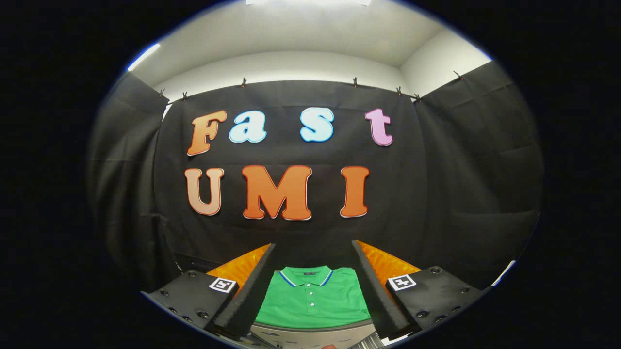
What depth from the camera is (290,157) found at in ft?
2.778

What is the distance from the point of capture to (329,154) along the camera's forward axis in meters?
0.875

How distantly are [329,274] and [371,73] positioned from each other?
8.044 feet

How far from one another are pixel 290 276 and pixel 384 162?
88.3 centimetres

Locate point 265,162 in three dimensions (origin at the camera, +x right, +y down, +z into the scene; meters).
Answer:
(-0.270, -0.092, 0.827)

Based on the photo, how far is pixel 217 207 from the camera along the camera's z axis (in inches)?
30.06

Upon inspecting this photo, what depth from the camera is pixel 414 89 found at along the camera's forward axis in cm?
154.9

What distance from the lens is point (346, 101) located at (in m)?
0.952

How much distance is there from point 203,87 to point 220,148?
1.386 meters

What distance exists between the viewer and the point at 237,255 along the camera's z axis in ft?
2.478

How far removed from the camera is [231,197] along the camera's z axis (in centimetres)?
78.3

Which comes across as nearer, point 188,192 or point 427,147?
point 188,192

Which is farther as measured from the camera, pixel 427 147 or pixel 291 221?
pixel 427 147

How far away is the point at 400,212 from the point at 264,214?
2.797ft

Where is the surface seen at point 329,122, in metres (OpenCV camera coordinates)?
(0.091, -0.389, 0.910)

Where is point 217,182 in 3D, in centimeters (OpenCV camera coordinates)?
(-56.1, 3.2, 77.5)

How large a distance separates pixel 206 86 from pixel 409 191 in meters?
2.434

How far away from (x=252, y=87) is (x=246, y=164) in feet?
2.152

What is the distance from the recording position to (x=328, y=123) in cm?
90.7

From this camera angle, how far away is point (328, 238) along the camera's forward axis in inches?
32.94
